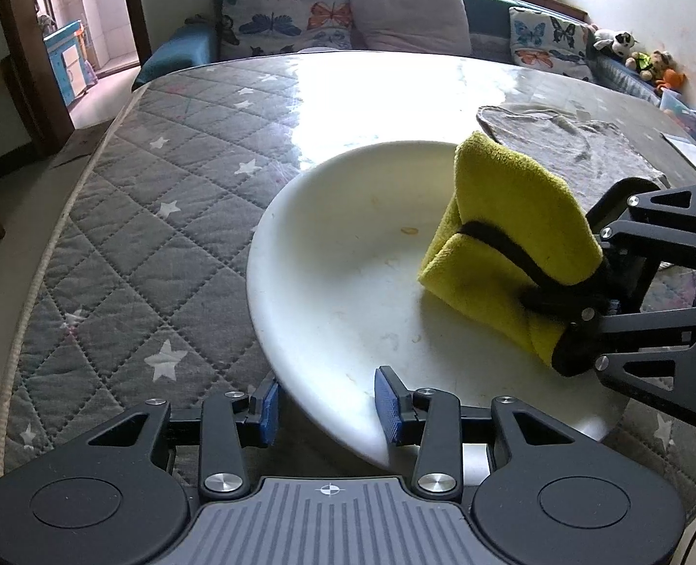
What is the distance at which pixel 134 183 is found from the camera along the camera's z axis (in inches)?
11.40

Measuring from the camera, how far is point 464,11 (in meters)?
1.392

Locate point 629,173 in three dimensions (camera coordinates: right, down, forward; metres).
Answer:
(0.366, -0.142, 0.351)

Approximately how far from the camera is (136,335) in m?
0.195

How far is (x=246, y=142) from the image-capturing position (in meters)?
0.326

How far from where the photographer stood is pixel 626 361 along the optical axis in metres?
0.123

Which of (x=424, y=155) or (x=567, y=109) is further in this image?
(x=567, y=109)

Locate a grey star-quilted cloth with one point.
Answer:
(137, 214)

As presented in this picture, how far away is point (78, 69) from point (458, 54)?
9.752 ft

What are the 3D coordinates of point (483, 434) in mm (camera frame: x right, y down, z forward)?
(38, 42, 90)

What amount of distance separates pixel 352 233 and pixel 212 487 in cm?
18.8

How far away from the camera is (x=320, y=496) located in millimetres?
59

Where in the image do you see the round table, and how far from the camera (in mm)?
[380,84], 426 mm

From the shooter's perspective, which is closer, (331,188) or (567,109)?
(331,188)

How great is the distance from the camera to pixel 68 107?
1989 mm

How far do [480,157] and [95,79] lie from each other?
377.9 centimetres

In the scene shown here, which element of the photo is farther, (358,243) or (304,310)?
(358,243)

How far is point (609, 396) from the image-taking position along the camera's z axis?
0.137 meters

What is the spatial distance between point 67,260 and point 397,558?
0.306 m

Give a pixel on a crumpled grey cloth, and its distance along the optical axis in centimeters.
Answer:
[575,142], 37.8 centimeters
